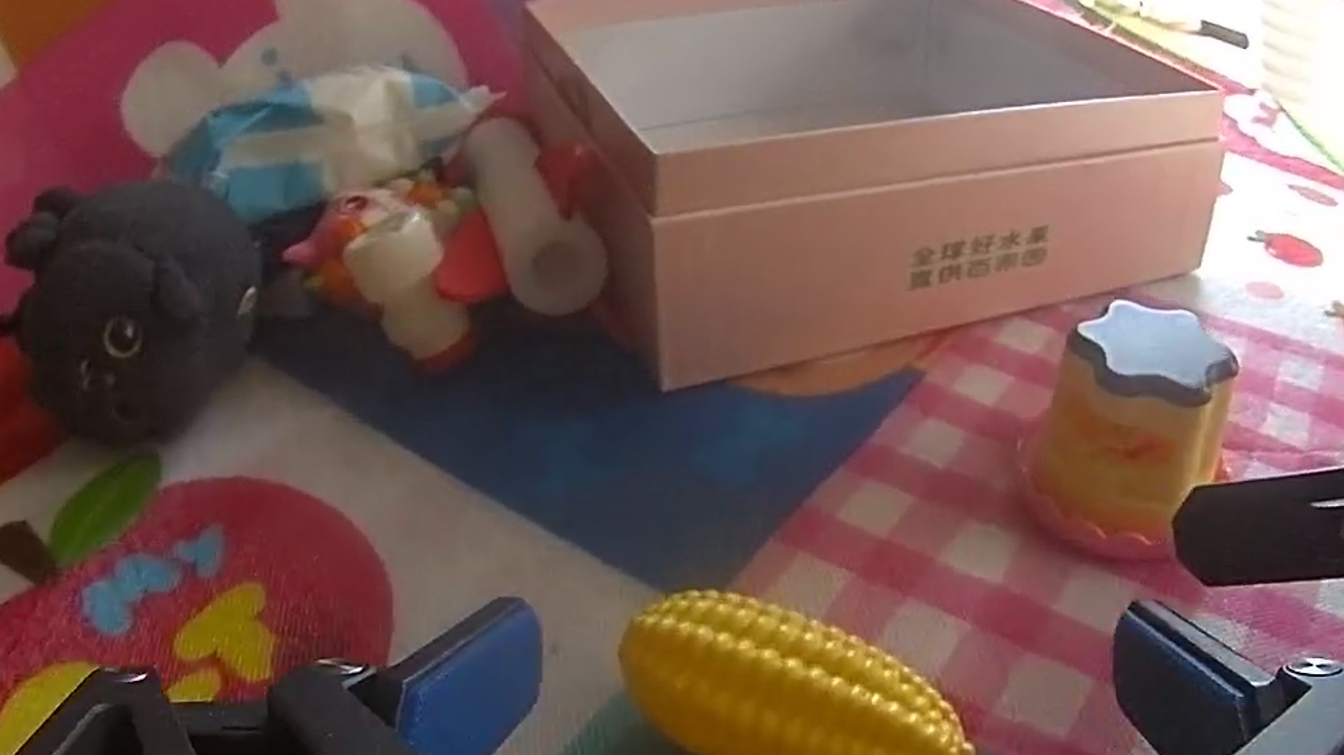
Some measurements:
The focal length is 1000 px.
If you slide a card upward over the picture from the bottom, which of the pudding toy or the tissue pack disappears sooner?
the pudding toy
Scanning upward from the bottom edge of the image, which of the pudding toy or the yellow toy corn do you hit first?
the yellow toy corn
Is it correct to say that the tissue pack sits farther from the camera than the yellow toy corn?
yes
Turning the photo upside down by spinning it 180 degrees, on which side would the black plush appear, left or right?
right
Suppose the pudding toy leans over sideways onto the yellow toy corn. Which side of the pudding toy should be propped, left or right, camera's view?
left
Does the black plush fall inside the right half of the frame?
no
